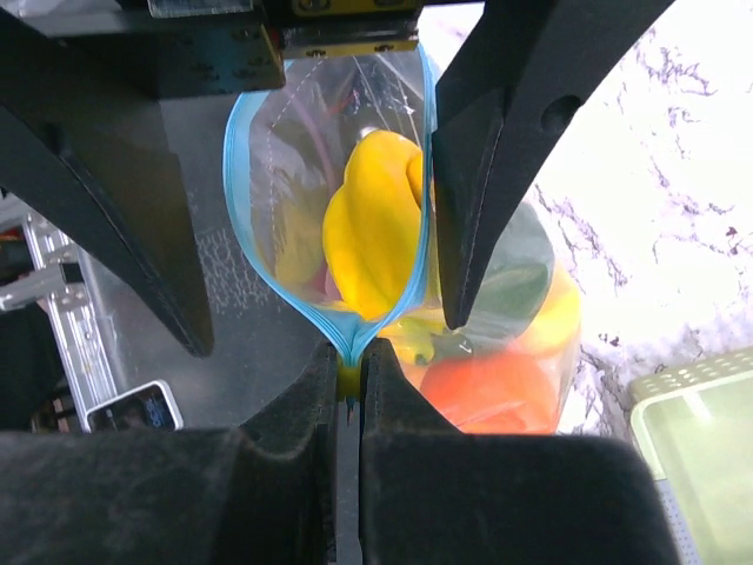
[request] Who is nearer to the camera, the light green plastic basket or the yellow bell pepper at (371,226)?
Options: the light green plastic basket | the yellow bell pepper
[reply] the yellow bell pepper
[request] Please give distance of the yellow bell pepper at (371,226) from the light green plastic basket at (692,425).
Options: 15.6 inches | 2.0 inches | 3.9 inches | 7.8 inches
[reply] 15.6 inches
